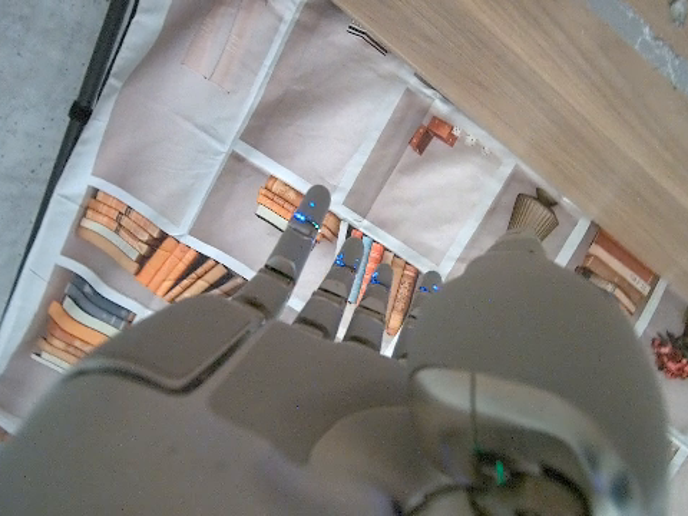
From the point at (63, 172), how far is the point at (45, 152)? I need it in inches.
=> about 7.4 in
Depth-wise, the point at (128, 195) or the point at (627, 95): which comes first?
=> the point at (627, 95)
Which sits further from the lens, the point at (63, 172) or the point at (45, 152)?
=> the point at (45, 152)
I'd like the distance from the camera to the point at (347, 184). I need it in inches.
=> about 19.4 in
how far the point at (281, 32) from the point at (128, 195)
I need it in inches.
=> about 13.2 in
